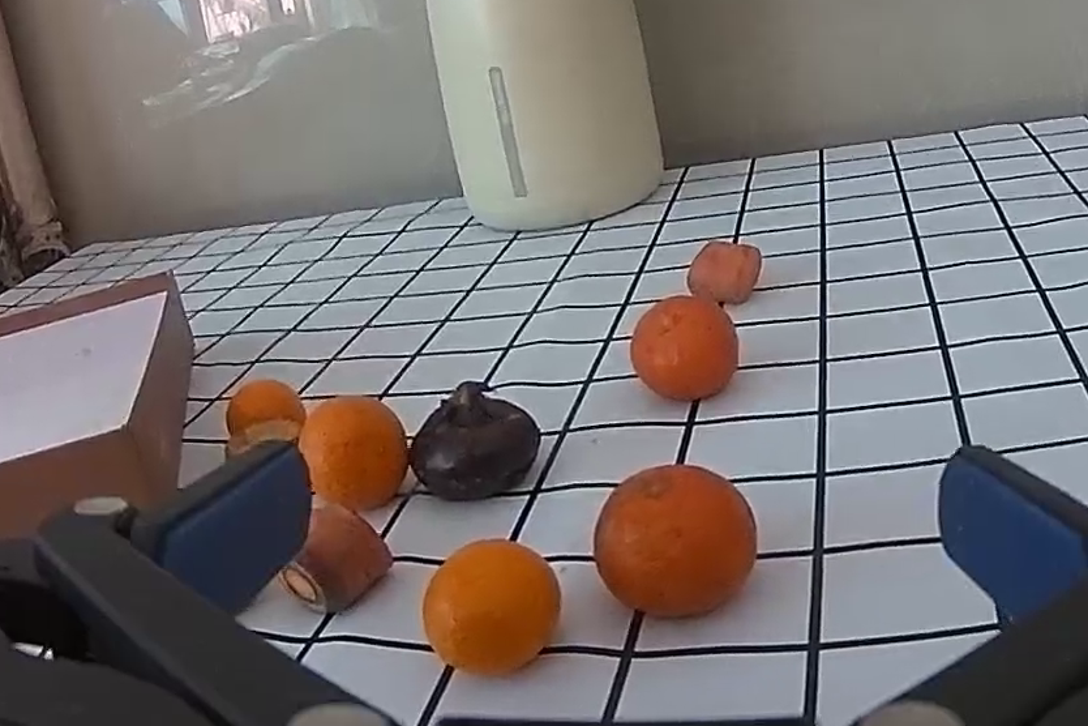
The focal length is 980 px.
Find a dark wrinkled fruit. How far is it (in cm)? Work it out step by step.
Location: (474, 445)
Endpoints: (442, 497), (505, 401)
Size in the image = √((505 − 442)² + (497 − 401)²) = 115 px
Physical size ≈ 3.9 cm
Depth = focal length × physical size / size in the image = 980 × 3.9 / 115 = 33.2 cm
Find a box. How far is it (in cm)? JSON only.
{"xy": [3, 422], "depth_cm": 42.8}
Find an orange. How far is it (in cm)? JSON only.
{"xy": [489, 611], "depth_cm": 22.0}
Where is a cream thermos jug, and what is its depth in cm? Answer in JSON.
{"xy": [539, 51], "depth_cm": 56.4}
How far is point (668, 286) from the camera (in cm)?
47.2
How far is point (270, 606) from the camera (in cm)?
26.9
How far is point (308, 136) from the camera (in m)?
0.765
